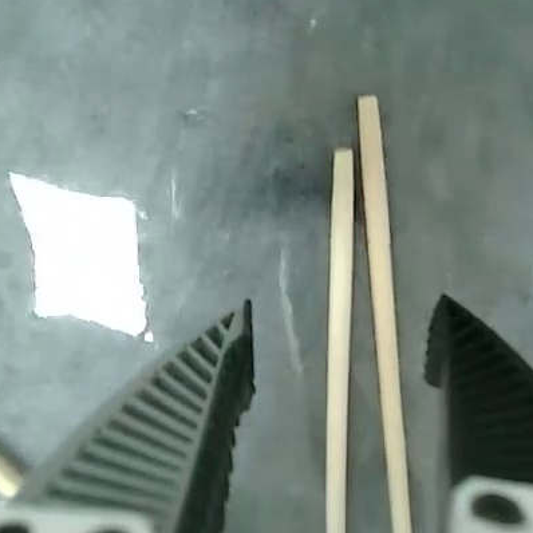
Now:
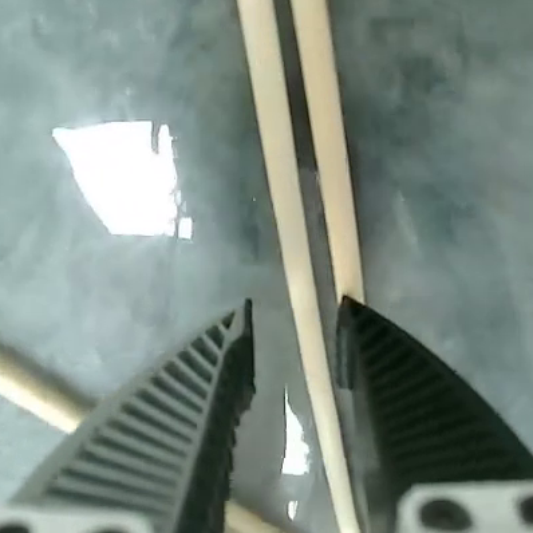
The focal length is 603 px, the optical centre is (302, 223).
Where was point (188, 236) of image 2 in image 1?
hidden
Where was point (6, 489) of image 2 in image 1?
out of view
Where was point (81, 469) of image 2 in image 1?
on the gripper
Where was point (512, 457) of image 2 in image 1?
on the gripper
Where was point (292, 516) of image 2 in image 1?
out of view
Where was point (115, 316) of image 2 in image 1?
hidden
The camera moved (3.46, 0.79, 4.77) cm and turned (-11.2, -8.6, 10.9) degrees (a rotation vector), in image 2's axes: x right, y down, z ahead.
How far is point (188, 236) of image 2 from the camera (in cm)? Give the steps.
Same point in image 1: hidden, so can't triangulate
Estimated depth ≈ 12.6 cm
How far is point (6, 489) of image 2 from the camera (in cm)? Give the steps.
Same point in image 1: out of view, so can't triangulate
Estimated depth ≈ 16.6 cm
